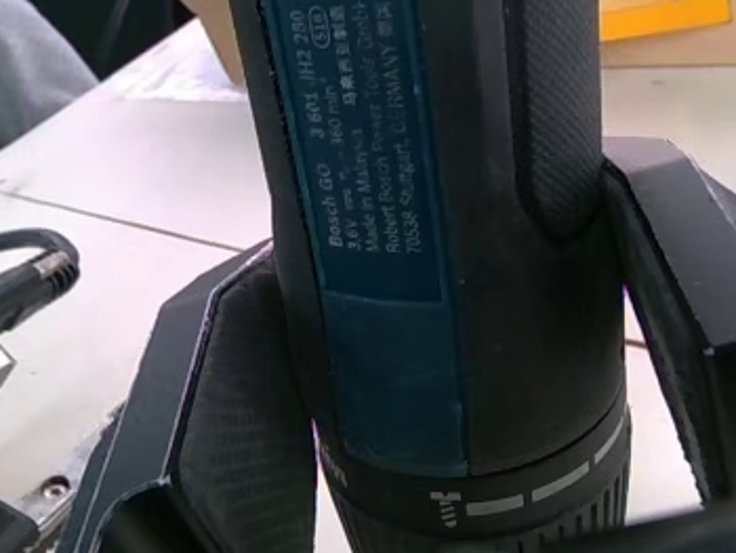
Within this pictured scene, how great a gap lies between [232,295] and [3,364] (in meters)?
0.076

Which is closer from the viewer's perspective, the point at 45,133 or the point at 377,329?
the point at 377,329

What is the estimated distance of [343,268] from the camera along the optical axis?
74 millimetres

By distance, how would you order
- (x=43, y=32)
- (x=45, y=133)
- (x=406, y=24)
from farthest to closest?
(x=43, y=32), (x=45, y=133), (x=406, y=24)

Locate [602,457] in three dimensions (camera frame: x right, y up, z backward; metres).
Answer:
(0.025, -0.019, -0.090)

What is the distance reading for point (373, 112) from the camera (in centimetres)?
6.6

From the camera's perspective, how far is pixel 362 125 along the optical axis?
0.067 metres

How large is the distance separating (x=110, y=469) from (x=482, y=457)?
3.5 cm

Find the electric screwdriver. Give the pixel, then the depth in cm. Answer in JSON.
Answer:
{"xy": [423, 64], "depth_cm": 6.3}

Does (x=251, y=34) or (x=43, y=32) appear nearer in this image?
(x=251, y=34)

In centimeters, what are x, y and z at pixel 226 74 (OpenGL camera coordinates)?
(-10.4, 14.8, -59.5)

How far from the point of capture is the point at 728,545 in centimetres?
4.4

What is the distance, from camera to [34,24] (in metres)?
0.867

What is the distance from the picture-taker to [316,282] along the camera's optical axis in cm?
7.7

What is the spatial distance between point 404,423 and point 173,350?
0.075ft

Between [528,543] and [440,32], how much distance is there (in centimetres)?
5.5

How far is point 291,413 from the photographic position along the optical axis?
0.086 metres

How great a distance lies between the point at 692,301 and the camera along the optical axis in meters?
0.061
